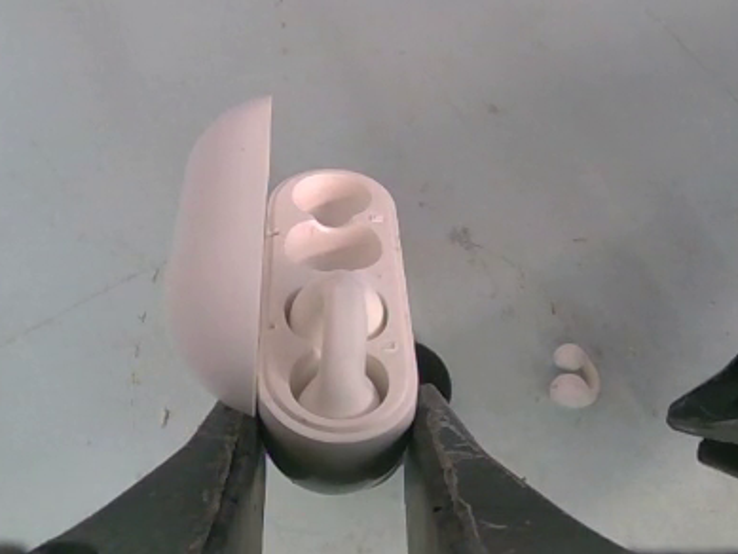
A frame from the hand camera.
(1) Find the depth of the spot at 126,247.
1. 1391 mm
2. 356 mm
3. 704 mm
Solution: 2.
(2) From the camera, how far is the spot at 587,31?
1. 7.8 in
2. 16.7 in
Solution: 2.
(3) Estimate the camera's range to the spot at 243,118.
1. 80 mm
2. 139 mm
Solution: 2.
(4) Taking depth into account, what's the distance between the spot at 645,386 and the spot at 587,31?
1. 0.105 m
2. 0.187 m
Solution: 2.
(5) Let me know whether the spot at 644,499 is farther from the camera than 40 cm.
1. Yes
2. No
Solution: 2.
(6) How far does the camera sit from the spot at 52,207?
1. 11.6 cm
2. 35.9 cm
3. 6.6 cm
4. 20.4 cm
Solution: 2.
